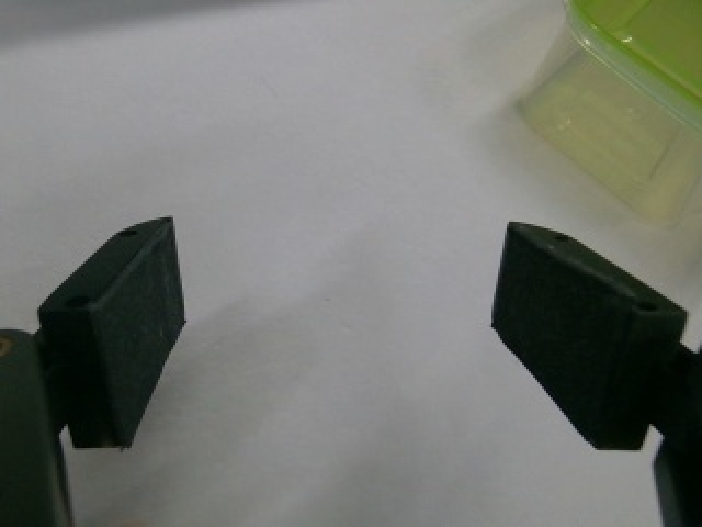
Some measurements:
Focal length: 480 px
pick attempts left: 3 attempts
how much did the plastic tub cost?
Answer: i can't tell what it cost from the photo.
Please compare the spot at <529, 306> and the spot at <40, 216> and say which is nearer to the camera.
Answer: Of the spot at <529, 306> and the spot at <40, 216>, the shallower in depth is the spot at <529, 306>.
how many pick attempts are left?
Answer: there are 3 attempts left.
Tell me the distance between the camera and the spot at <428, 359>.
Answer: In this image, the depth of the spot at <428, 359> is roughly 5.7 inches.
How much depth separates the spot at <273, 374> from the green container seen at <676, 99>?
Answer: Seen from the camera, the green container seen at <676, 99> lies further off than the spot at <273, 374> by about 2.0 inches.
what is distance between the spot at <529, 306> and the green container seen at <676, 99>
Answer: As the crow flies, the spot at <529, 306> to the green container seen at <676, 99> is 4.9 inches.
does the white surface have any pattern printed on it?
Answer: no, it looks plain, with just some soft shadows across it.
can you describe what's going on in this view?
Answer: two dark gripper fingers are held open over a plain white surface, with nothing between them. a see-through plastic container with a green lid sits in the top right corner, partly cut off by the edge.
